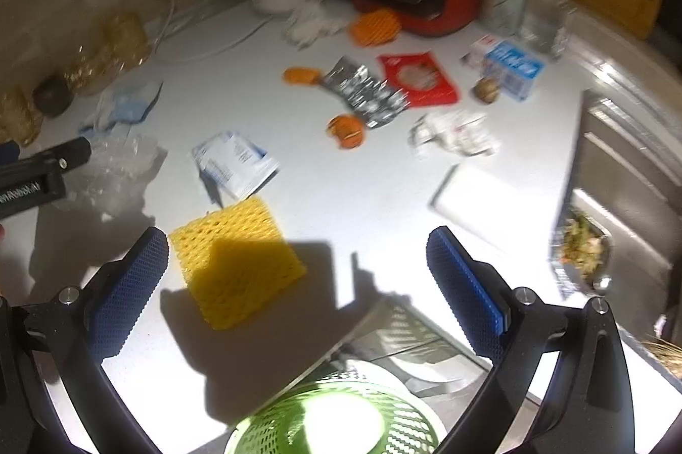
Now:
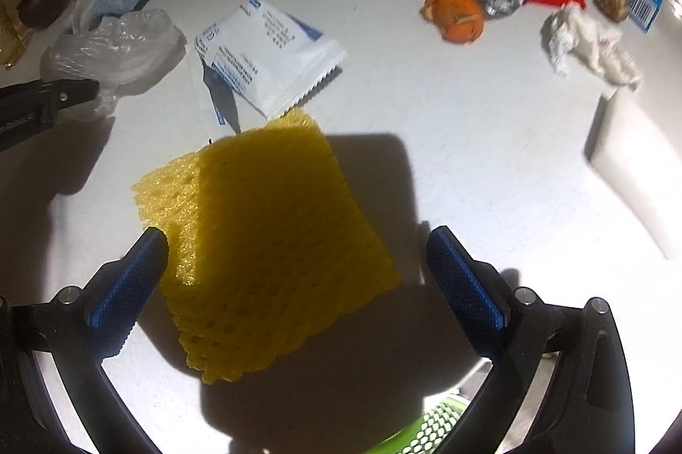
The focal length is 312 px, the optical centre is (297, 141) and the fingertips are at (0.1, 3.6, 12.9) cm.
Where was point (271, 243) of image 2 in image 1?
[244, 257]
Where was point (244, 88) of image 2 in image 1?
[225, 183]
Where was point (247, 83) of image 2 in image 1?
[226, 180]
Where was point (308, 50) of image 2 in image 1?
[259, 163]
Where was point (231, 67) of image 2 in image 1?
[217, 172]
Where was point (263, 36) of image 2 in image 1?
[234, 155]
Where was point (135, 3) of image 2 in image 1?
[141, 115]
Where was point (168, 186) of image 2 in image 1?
[186, 236]
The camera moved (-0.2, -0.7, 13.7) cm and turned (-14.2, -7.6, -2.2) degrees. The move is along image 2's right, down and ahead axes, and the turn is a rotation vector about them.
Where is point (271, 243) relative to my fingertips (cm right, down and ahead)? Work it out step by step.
In image 1: (244, 257)
Lens distortion: too large to triangulate
Depth ≈ 11.1 cm
Right of the camera ≈ -0.9 cm
Down from the camera ≈ 3.8 cm
Offset = (right, down, depth) − fingertips = (-0.9, 3.8, 11.1) − (0.1, 3.6, 12.9) = (-1.0, 0.2, -1.8) cm
Between the fingers? yes
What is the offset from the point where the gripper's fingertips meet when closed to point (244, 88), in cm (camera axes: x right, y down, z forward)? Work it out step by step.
In image 1: (225, 183)
Lens distortion: too large to triangulate
Depth ≈ 15.6 cm
Right of the camera = (x − centre x) × depth ÷ focal length = (244 − 297) × 15.6 ÷ 312 = -2.6 cm
Down from the camera = (y − centre y) × depth ÷ focal length = (88 − 141) × 15.6 ÷ 312 = -2.6 cm
Offset = (right, down, depth) − fingertips = (-2.6, -2.6, 15.6) − (0.1, 3.6, 12.9) = (-2.7, -6.2, 2.7) cm
Between the fingers? no
